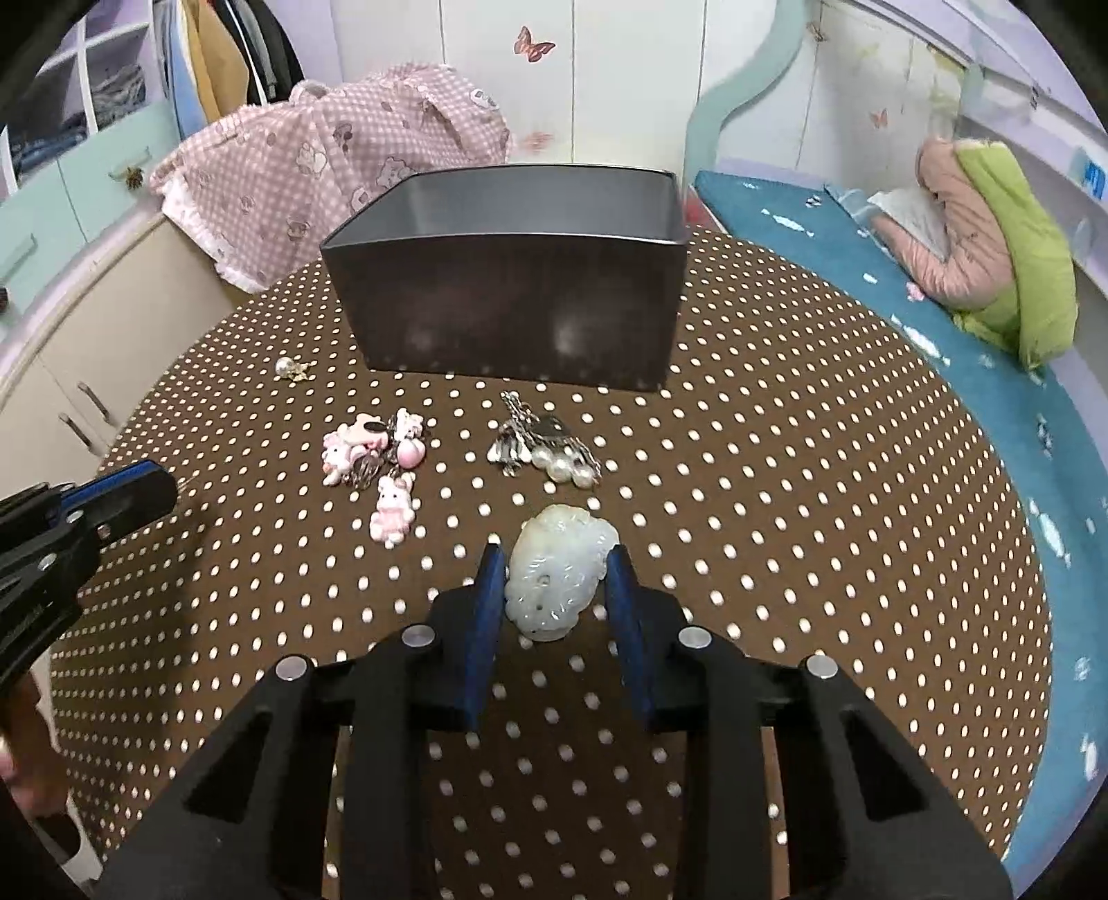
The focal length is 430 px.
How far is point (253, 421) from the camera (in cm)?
17.7
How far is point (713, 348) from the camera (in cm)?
19.1
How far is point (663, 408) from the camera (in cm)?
17.0
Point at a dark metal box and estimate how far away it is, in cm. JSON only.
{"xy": [505, 291], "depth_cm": 14.7}
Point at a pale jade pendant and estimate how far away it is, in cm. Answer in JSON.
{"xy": [559, 568], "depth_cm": 11.4}
